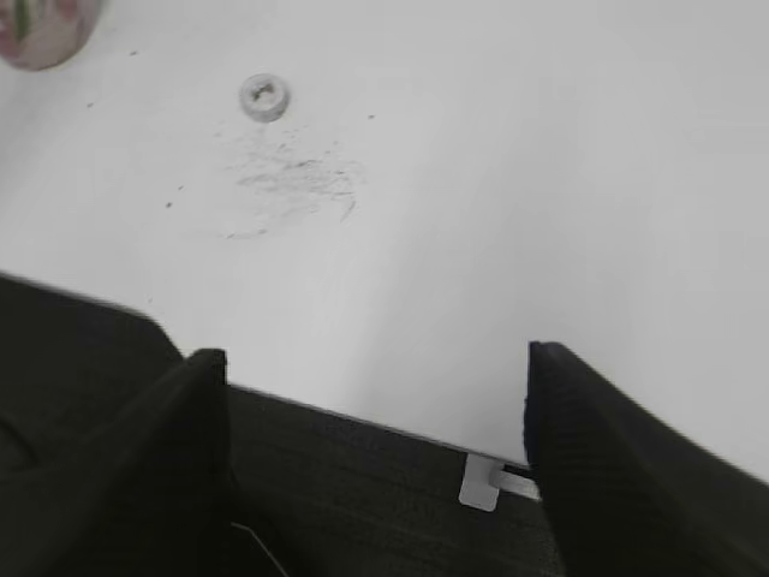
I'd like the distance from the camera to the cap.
379 mm
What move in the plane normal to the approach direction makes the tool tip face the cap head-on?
71 mm left, then 15 mm up
